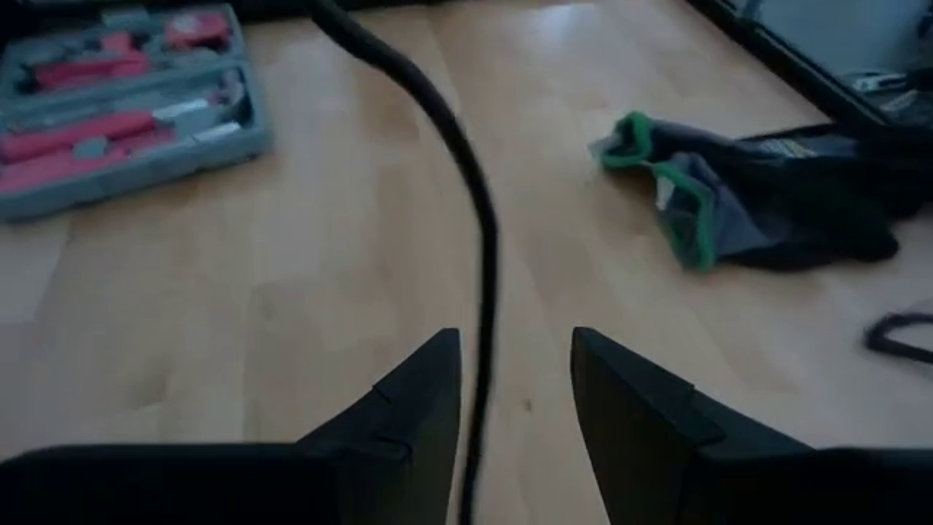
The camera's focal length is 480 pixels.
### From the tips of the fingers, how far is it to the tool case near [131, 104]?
Something like 0.442 meters.

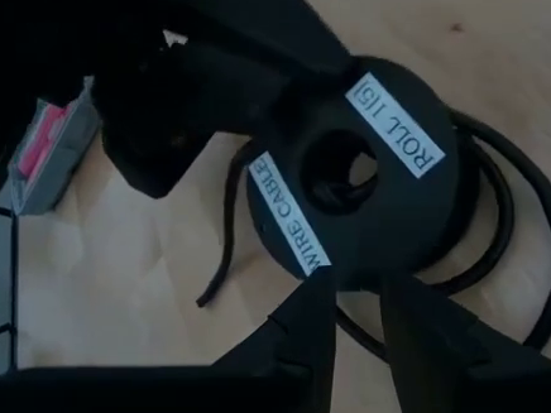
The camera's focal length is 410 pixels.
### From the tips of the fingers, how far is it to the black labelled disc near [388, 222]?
Something like 0.017 meters.

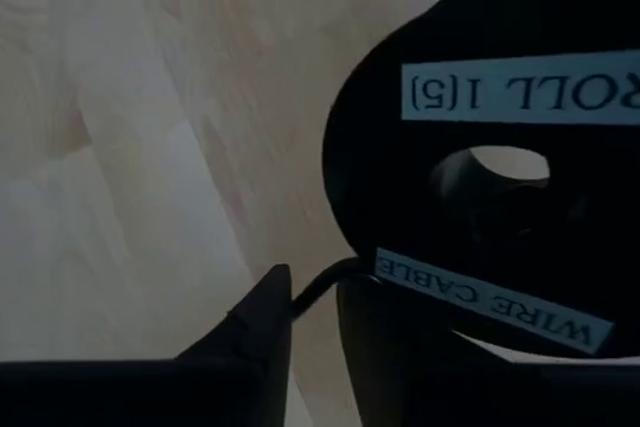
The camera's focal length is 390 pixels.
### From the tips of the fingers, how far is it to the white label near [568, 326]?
Something like 0.058 meters.

